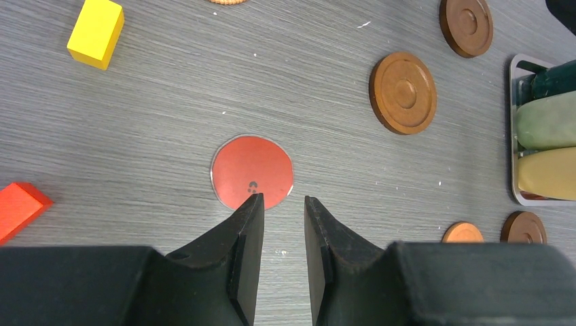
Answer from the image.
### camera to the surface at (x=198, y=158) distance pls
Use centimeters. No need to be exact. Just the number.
28

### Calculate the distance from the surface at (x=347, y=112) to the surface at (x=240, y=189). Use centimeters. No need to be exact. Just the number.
16

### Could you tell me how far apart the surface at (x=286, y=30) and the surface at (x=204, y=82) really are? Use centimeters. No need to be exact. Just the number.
11

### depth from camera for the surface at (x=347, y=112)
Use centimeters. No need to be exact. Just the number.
36

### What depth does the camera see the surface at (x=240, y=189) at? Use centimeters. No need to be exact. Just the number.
30

